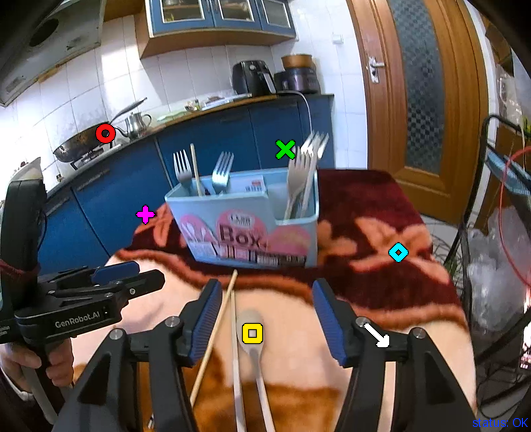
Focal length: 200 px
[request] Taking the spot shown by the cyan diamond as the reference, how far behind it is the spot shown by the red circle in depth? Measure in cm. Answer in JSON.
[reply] {"value_cm": 38.1}
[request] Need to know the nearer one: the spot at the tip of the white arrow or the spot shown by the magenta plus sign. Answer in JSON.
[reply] {"value": "spot at the tip of the white arrow"}
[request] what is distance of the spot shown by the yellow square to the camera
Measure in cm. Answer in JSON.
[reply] {"value_cm": 18.3}
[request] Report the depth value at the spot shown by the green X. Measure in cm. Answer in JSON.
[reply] {"value_cm": 110.5}
